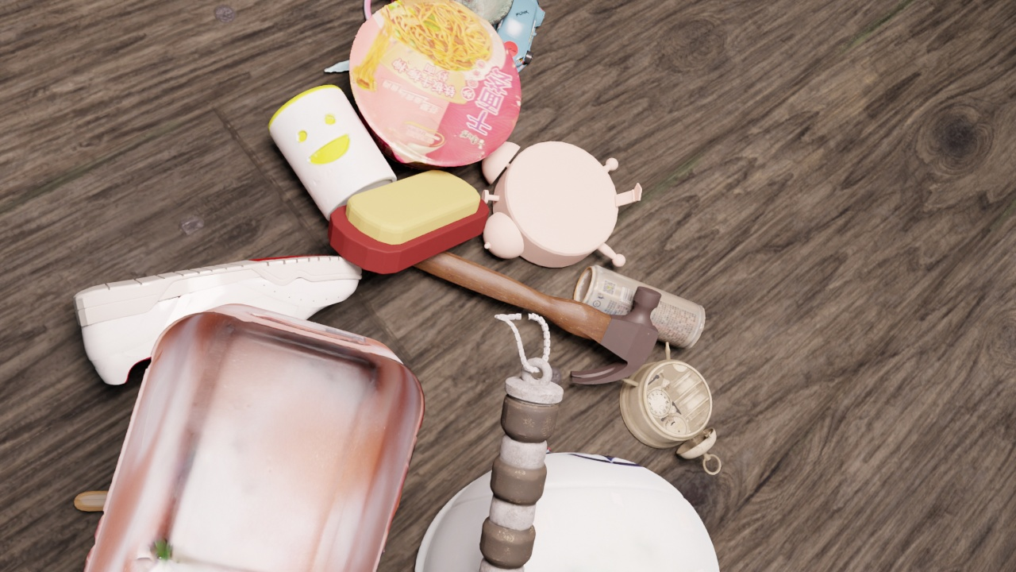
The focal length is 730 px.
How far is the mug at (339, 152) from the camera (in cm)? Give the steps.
Opposite edges: (295, 95), (357, 193)
Physical size across the line of sight: about 11.3 cm
Size in the image = sqrt((357 - 295)^2 + (193 - 95)^2) = 116 px
Distance from the camera = focal length * physical size / size in the image = 730 * 11.3 / 116 = 71.1 cm
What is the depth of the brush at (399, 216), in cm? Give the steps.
Opposite edges: (334, 250), (475, 188)
Physical size across the line of sight: about 14.7 cm
Size in the image = sqrt((475 - 334)^2 + (250 - 188)^2) = 154 px
Distance from the camera = focal length * physical size / size in the image = 730 * 14.7 / 154 = 69.7 cm
